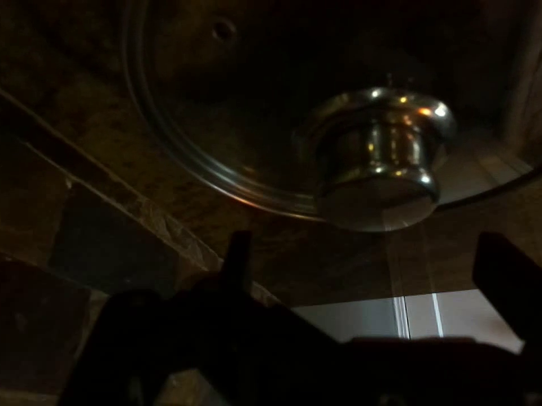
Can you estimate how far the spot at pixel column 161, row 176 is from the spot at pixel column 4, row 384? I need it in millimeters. ~121 mm
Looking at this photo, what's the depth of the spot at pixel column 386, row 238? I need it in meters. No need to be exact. Somewhere near 0.31 m.
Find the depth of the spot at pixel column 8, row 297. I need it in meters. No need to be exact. Estimated at 0.17 m.
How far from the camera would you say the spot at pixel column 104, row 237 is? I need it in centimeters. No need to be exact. 23 cm or so.
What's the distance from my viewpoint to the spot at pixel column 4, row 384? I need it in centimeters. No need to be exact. 17 cm from the camera.
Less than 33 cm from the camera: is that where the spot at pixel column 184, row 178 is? yes
